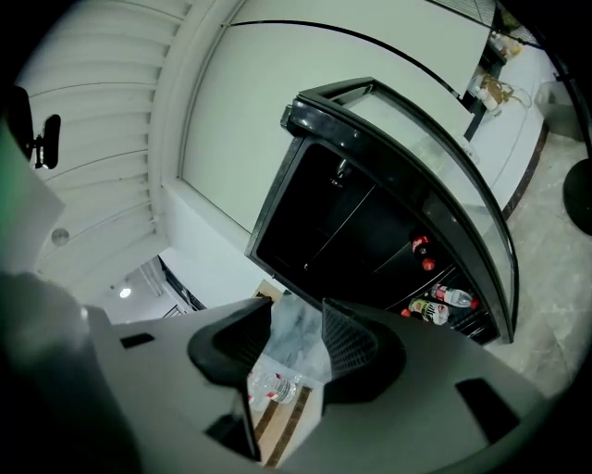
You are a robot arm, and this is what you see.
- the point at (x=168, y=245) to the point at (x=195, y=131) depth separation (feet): 2.9
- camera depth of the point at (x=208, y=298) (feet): 7.1
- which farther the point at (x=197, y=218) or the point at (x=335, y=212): point at (x=197, y=218)
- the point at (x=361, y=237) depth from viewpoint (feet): 1.7
